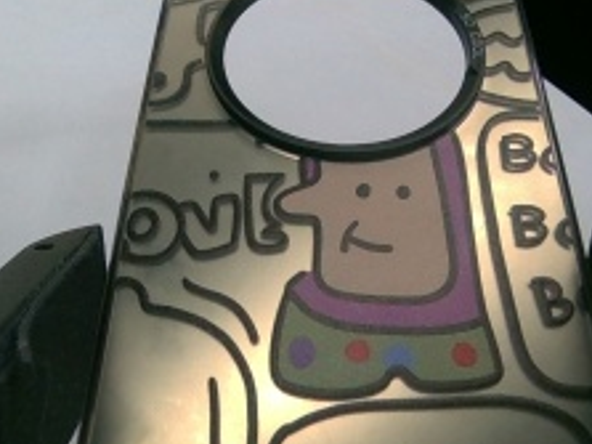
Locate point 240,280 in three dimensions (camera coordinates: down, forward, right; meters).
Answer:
(0.009, 0.084, -0.008)

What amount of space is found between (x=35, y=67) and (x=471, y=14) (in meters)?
0.18

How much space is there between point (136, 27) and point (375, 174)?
225 millimetres

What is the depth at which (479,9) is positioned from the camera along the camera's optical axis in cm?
11.4

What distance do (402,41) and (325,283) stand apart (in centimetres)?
33.7

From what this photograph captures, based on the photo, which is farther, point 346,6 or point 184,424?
point 346,6

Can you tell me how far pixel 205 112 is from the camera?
3.93 inches

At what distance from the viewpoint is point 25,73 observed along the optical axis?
22.9cm

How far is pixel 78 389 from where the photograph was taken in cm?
8.0

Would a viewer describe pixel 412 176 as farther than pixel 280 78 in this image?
No

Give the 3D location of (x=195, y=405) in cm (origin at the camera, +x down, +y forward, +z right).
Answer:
(2.4, 7.6, -1.3)

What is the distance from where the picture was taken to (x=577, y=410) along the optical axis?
7.5 cm

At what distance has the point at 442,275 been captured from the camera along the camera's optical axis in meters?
0.09

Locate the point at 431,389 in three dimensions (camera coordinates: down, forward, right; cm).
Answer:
(2.2, 7.7, 1.8)

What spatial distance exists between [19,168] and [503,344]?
0.17 m

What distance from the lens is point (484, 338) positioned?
8.0cm

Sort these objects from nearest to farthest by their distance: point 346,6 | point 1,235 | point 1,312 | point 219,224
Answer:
point 1,312 < point 219,224 < point 1,235 < point 346,6

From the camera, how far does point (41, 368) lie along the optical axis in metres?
0.07

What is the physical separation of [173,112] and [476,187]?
52 mm

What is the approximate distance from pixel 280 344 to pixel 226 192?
0.03m

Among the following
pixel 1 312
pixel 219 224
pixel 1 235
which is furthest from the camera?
pixel 1 235

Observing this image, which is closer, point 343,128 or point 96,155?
point 96,155

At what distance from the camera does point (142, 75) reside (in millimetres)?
256
